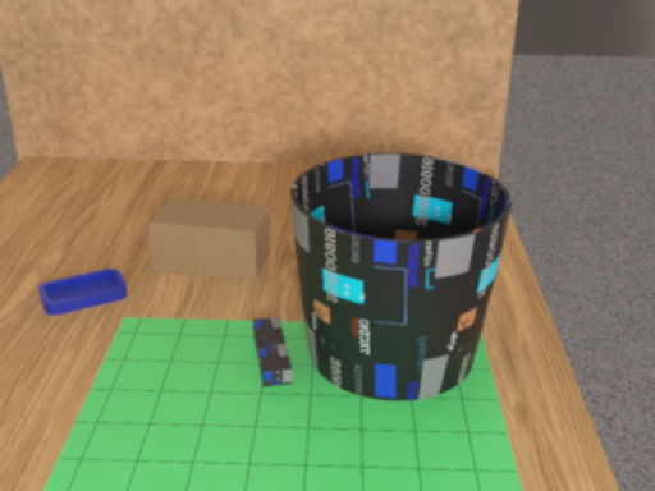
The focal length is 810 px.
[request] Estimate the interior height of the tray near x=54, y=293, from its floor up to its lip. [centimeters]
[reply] 0.8 cm.
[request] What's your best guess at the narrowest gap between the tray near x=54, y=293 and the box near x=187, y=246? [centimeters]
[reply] 4.3 cm.
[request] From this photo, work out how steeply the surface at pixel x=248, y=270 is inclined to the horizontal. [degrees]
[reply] 90°.
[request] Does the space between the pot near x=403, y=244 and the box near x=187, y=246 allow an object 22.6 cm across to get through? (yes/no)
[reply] No.
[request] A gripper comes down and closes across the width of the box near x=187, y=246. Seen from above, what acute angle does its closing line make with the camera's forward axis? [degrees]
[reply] 9°.
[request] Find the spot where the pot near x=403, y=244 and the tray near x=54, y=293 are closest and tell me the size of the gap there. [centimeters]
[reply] 23.0 cm.
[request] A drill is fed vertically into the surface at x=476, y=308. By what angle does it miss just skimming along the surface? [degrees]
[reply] 6°.
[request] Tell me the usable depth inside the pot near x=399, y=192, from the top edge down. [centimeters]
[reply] 17.8 cm.
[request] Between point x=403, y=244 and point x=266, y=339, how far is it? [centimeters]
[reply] 22.5 cm.
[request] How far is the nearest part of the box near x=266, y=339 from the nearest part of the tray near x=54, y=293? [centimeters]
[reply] 17.1 cm.
